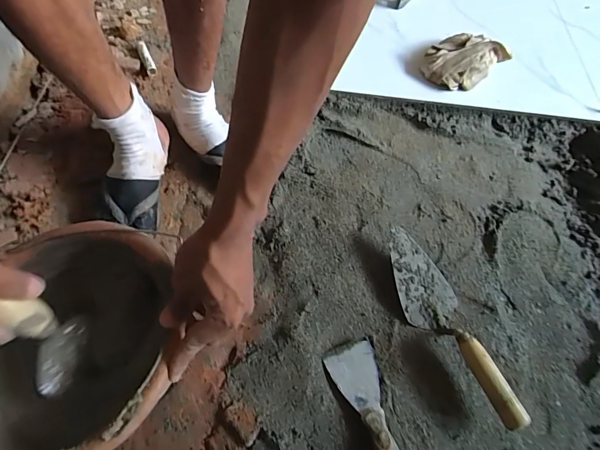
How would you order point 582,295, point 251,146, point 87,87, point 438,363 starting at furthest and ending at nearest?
1. point 582,295
2. point 438,363
3. point 87,87
4. point 251,146

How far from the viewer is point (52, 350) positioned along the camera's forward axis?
15.92 inches

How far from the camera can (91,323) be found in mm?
440

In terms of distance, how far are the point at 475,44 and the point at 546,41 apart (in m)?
0.258

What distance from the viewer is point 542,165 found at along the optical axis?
0.760m

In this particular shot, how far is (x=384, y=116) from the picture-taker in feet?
2.593

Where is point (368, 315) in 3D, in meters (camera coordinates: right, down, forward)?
(0.105, 0.140, 0.592)

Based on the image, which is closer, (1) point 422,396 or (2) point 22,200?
(1) point 422,396

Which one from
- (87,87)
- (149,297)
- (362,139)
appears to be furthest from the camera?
(362,139)

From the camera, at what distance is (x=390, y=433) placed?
494 mm

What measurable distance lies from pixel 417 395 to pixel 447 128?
523 millimetres

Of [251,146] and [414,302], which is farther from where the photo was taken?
[414,302]

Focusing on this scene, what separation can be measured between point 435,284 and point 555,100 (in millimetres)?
539

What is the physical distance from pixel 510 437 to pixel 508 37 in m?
0.891

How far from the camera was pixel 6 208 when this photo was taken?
0.634m

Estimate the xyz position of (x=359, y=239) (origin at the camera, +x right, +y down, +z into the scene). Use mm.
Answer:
(102, 24, 655)

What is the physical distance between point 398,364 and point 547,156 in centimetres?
53.8

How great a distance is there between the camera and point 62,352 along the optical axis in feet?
1.336

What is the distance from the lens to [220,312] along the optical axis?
34.3cm

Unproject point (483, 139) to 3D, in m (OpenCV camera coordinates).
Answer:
(0.373, -0.173, 0.780)

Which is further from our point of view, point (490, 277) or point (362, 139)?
point (362, 139)

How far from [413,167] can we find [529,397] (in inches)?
16.28

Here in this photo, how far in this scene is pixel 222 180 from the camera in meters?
0.324
